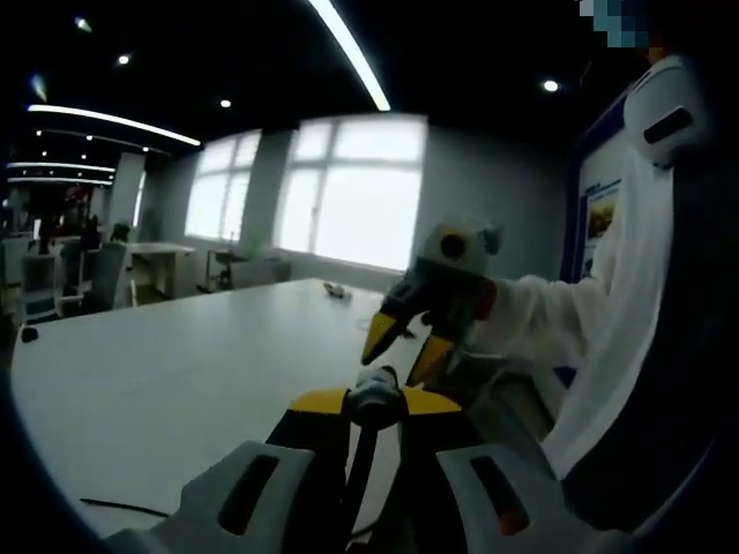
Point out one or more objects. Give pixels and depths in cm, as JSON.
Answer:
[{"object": "gland", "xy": [377, 392], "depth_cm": 9.0}]

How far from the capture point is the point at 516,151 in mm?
1984

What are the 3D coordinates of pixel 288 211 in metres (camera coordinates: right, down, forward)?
(-1.049, -0.829, 2.798)

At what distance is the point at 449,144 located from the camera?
85.95 inches

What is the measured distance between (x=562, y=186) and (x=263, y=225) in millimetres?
3577

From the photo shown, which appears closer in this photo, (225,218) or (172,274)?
(172,274)

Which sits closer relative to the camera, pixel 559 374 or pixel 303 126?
pixel 559 374

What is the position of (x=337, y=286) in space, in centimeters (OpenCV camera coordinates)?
(-25.5, 5.4, 173.2)

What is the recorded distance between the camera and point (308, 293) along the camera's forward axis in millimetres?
1597

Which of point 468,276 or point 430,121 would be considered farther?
point 430,121

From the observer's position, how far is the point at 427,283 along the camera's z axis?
245mm

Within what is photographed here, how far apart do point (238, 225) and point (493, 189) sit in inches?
127.26

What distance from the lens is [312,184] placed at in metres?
2.673

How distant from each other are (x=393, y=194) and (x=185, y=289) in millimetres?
3048

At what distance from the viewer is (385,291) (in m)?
2.546

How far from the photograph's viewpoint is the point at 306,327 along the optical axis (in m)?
1.016

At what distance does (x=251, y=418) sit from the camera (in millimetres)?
410

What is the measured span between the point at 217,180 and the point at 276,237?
165.3cm
